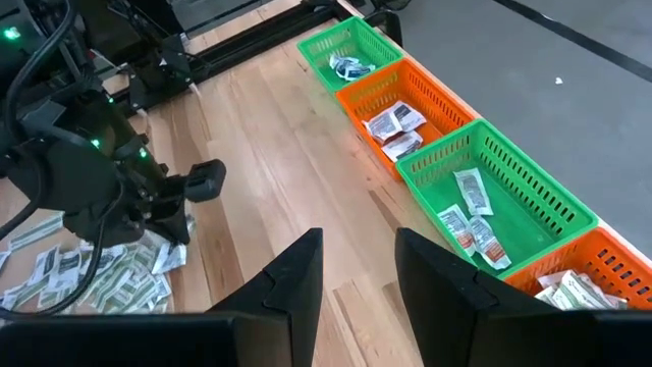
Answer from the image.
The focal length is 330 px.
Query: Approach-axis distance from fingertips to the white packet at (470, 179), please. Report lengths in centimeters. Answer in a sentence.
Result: Counting only the direction the gripper points, the white packet at (470, 179) is ahead of the jaw tips by 25.9cm.
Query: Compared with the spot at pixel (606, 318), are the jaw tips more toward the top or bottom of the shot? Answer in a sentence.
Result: The jaw tips are closer to the top edge than the spot at pixel (606, 318).
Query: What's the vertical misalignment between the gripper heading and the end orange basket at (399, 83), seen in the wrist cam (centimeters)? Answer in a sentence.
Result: On the wrist cam picture, the end orange basket at (399, 83) is away from where the fingers aim, vertically, by 2.5cm up.
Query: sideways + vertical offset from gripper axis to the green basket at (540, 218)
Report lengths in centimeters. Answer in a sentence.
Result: The in-plane displacement from the gripper axis to the green basket at (540, 218) amounts to 19.7cm right and 9.2cm down.
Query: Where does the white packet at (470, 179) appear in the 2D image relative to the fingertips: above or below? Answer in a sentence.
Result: The white packet at (470, 179) appears above the fingertips in the 2D image.
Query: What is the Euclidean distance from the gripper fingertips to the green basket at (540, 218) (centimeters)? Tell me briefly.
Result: Distance from the fingertips to the green basket at (540, 218): 29.5cm.
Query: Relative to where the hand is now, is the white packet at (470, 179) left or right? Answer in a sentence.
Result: For alignment with the white packet at (470, 179), the direction of travel is right.
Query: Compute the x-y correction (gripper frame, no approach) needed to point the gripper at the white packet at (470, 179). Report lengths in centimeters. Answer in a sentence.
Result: Aligning the claw with the white packet at (470, 179) in the tool frame takes 14.6cm right and 7.3cm down.
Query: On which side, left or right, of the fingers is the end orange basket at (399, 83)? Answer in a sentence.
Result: Relative to the gripper, the end orange basket at (399, 83) is on the right.
